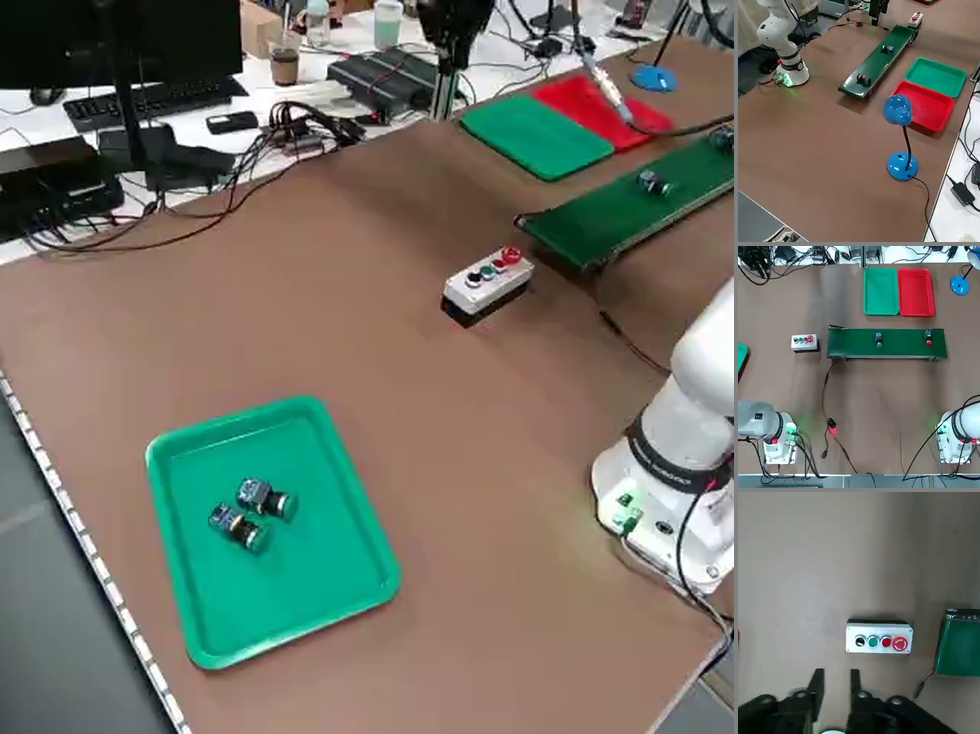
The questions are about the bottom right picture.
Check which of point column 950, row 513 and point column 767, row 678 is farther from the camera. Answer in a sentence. Measured from the camera, the farther of point column 950, row 513 and point column 767, row 678 is point column 767, row 678.
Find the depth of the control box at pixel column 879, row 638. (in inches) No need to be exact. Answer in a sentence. The control box at pixel column 879, row 638 appears at a camera distance of 20 in.
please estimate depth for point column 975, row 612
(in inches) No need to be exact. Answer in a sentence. From the lens, point column 975, row 612 is about 21 in away.
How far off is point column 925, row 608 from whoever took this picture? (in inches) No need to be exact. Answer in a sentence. The distance from the camera to point column 925, row 608 is 22 in.
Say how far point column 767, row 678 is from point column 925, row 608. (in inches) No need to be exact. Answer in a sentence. Point column 767, row 678 and point column 925, row 608 sit about 21 in from each other.
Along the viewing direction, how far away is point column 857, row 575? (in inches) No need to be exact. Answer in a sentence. In this image, the depth of point column 857, row 575 is roughly 21 in.
